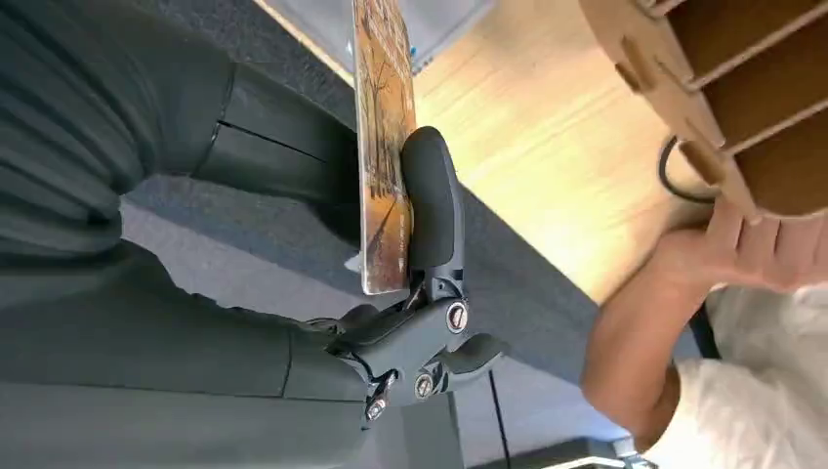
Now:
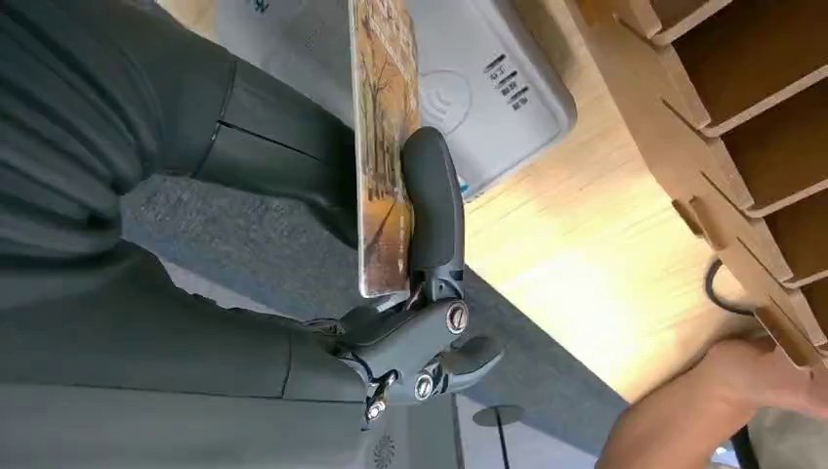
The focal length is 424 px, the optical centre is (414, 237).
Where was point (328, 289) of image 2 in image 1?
[313, 235]
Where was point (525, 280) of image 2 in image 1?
[485, 172]
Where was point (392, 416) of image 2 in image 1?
hidden
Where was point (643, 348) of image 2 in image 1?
[605, 243]
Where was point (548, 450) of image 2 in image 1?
[535, 382]
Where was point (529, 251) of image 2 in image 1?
[486, 139]
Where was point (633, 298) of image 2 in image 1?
[591, 189]
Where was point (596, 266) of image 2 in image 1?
[552, 154]
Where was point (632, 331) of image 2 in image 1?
[592, 225]
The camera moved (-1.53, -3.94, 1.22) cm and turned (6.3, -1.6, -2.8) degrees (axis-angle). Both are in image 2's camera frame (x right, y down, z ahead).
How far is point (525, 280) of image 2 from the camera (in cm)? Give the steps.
Match in image 1: (485, 172)
Lens distortion: small
Without the rotation = (485, 172) rotated by (-6.3, 1.6, 2.8) degrees = (498, 223)
Parallax in y = 223 - 280 = -57 px
Pixels from centre = 223 - 237 = -14 px
Depth = (focal length * move down - pixels from centre * move ahead) / parallax = (424 * (-3.94) - (-14) * 1.22) / (-57) = (-1670.56 - (-17.08)) / (-57) = -1653.48 / (-57) = 29.0 cm
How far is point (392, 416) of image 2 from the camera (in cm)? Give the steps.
Match in image 1: hidden, so can't triangulate
Depth by eye ≈ 120.2 cm
